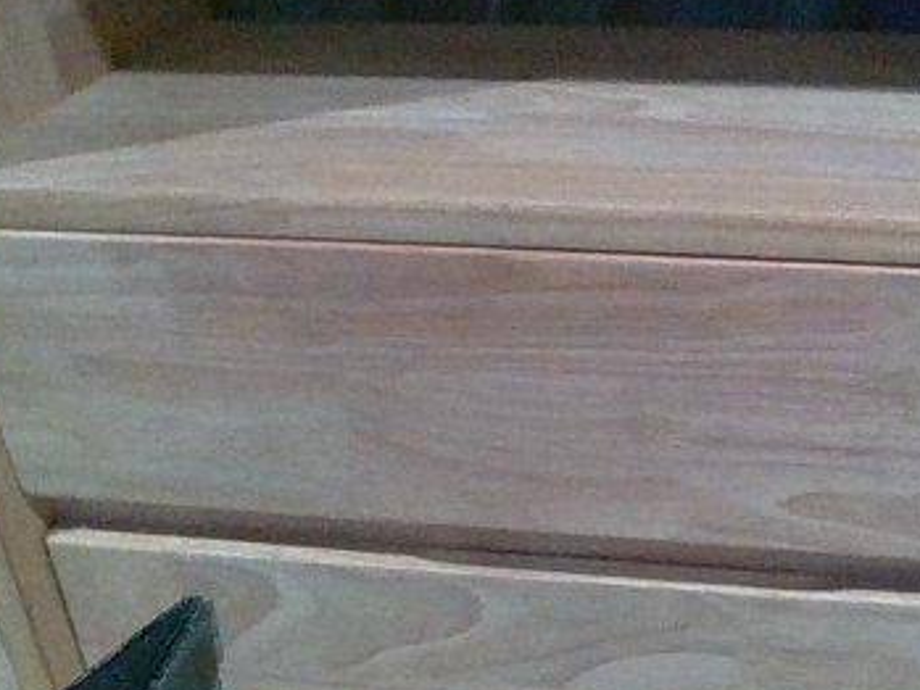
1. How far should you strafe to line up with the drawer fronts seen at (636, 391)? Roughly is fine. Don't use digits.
Right: twenty-three millimetres
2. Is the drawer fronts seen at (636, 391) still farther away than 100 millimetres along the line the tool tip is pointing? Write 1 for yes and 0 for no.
1
